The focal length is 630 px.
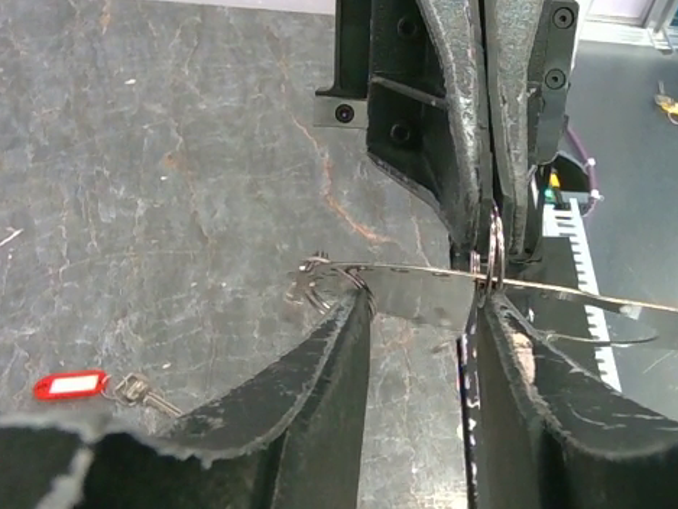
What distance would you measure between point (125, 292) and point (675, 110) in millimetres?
611

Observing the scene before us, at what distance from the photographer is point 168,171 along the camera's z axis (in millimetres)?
611

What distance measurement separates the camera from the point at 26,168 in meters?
0.609

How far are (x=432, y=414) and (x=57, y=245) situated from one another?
34.3cm

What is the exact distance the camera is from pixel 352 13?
0.611 feet

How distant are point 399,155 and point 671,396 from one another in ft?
1.380

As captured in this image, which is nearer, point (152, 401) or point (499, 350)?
point (499, 350)

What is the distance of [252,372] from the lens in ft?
1.624

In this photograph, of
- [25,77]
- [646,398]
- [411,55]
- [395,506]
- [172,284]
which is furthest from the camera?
[25,77]

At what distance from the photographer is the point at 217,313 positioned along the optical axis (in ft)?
1.724

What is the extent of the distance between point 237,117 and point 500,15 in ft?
1.782

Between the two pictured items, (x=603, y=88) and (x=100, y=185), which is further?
(x=603, y=88)

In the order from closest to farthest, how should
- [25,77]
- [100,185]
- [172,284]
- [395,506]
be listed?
[395,506]
[172,284]
[100,185]
[25,77]

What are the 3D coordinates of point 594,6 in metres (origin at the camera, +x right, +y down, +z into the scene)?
(0.335, -0.326, 0.765)

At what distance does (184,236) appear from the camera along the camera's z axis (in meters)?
0.568

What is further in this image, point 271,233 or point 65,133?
point 65,133

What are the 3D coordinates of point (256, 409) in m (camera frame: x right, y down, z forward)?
(-0.010, 0.020, 0.083)

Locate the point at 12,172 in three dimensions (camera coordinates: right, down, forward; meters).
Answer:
(-0.291, -0.075, 0.605)

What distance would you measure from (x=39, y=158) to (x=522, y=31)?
0.576 m

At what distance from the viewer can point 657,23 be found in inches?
29.92

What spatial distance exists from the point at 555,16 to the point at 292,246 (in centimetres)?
40.6

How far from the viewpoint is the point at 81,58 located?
70.0 centimetres

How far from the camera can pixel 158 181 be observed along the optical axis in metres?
0.602
